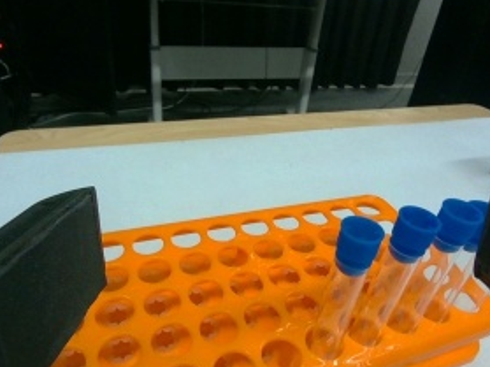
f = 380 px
How wide should I open the fingers to get around the chunky blue cap at pixel (x=461, y=218)? Measure in centimetres. -> 1.5
How long is the chunky blue cap at pixel (x=461, y=218) in actual size? Measure in centimetres. -> 2.2
Find the distance between the orange rack at pixel (x=202, y=315) and the camera. Measure in centimetres. -> 18.7
What's the depth of the blue-capped test tube at pixel (x=362, y=234) in this frame? Measure in centimetres. -> 14.3
